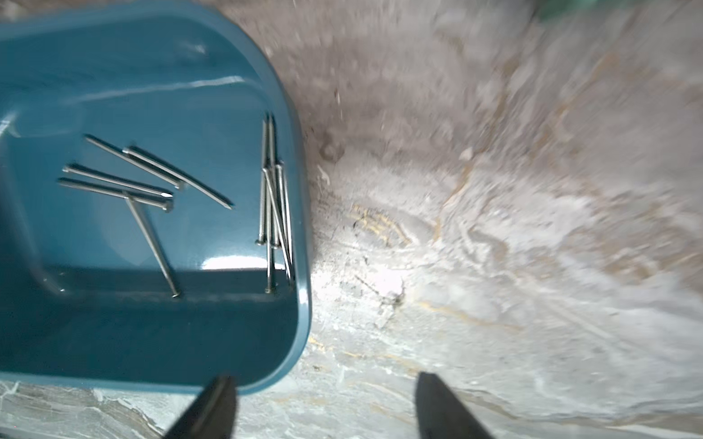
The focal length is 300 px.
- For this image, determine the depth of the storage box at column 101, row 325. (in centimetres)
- approximately 20.4 cm
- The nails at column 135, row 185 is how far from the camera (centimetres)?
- approximately 19.7 cm
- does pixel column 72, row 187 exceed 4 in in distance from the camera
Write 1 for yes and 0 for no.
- 1
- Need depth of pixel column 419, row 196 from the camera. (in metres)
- approximately 0.180 m
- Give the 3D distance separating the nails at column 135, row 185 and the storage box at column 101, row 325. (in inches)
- approximately 3.8 in
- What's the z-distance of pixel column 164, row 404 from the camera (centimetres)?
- approximately 24.6 cm
